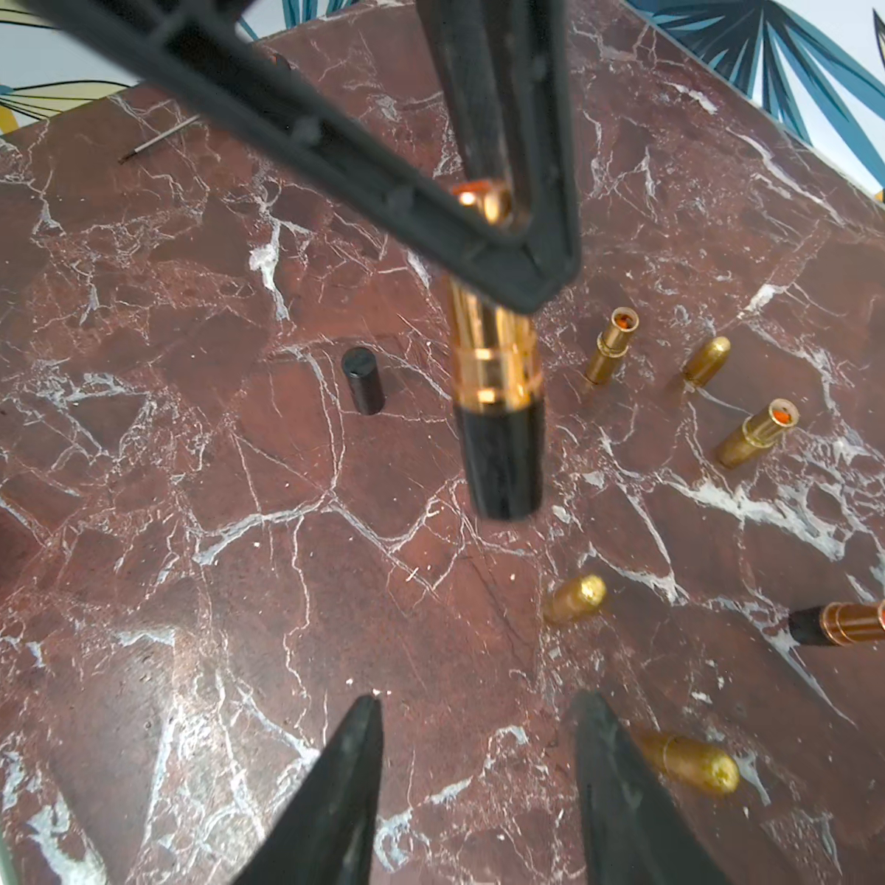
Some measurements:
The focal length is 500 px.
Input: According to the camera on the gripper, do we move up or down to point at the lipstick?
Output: Looks like up.
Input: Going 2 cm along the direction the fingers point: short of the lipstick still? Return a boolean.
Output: True
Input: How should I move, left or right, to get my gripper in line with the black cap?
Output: Left, judging by the image.
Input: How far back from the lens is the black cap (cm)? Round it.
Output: It's 29 cm away.
